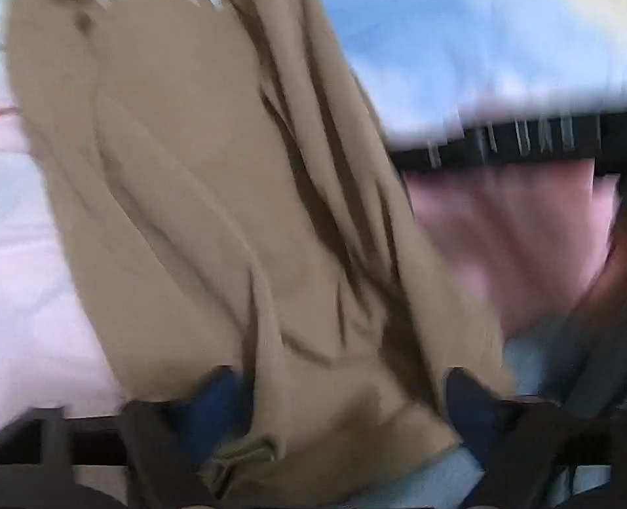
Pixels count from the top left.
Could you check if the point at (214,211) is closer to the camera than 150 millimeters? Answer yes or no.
no
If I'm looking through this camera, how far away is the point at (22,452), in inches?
It's about 3.1 inches away.
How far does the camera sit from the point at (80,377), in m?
Somewhere near 0.181 meters.
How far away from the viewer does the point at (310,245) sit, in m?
0.224 meters or so.
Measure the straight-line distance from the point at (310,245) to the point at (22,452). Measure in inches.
I get 6.4 inches.
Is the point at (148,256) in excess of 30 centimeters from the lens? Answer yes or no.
no
